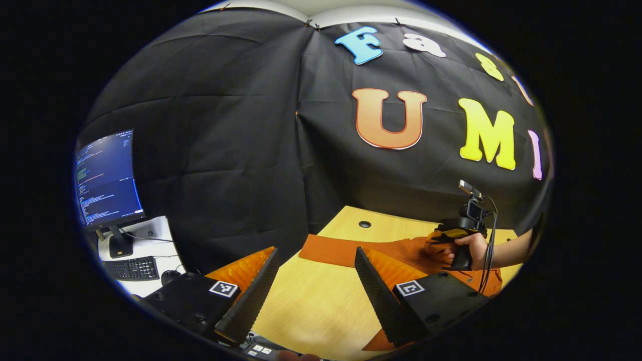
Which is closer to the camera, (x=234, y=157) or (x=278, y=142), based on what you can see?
(x=234, y=157)

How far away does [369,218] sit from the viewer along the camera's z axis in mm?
657

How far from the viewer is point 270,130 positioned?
58.9cm

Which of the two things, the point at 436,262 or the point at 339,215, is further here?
the point at 339,215

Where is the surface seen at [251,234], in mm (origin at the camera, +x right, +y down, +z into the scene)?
(-307, 261, 640)

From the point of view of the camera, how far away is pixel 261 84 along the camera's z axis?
50.0cm

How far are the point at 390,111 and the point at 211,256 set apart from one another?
101.2 cm

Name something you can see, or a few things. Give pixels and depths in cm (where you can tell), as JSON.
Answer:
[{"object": "keyboard", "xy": [131, 268]}, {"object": "pale wooden desk", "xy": [311, 301], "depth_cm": 24.2}, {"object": "monitor", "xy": [105, 178]}, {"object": "white side table", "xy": [150, 232]}, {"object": "orange garment", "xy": [351, 250], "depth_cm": 44.0}]

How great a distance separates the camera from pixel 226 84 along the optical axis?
41.4 cm

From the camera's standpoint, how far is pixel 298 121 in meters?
0.665

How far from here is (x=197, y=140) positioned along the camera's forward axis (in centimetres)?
41.9

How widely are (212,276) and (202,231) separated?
0.582 metres

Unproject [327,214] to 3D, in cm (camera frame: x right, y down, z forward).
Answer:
(4.0, 18.1, 81.3)

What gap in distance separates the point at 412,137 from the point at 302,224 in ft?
2.145

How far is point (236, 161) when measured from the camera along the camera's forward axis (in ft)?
1.764

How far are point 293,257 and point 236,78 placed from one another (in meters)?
0.730

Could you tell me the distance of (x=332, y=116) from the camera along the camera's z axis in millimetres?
615

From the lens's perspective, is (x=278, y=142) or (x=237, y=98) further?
(x=278, y=142)
